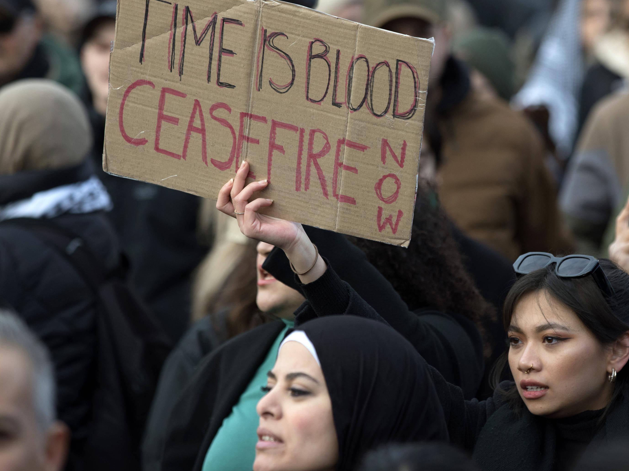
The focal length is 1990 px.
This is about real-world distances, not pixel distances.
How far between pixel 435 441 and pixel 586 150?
5.97m

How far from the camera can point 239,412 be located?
6475 mm

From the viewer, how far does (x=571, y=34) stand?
15595mm

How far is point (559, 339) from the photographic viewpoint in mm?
5701

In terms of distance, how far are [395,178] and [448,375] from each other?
0.91 meters

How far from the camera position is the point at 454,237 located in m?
7.39

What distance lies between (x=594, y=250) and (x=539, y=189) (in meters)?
0.46

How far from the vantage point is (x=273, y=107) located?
17.4 feet

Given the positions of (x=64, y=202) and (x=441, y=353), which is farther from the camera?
(x=64, y=202)

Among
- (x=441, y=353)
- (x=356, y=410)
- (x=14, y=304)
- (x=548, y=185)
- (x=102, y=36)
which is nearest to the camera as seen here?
(x=356, y=410)

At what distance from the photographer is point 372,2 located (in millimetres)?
10980

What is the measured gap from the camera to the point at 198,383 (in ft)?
22.6

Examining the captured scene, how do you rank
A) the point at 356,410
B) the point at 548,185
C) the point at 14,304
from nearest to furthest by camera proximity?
the point at 356,410 < the point at 14,304 < the point at 548,185

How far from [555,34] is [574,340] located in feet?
34.0

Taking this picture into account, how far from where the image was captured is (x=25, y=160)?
26.8ft

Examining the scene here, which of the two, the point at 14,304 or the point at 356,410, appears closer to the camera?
the point at 356,410

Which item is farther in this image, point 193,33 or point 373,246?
point 373,246

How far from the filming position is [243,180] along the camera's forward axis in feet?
17.3

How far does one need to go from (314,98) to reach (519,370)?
1.03m

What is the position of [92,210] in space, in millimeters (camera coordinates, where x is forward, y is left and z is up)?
(8346, 928, 104)

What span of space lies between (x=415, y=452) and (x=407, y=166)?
4.61 ft

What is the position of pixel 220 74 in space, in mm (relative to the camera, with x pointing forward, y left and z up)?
(5311, 250, 430)

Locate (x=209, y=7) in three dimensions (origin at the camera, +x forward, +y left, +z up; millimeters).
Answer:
(5311, 281, 609)
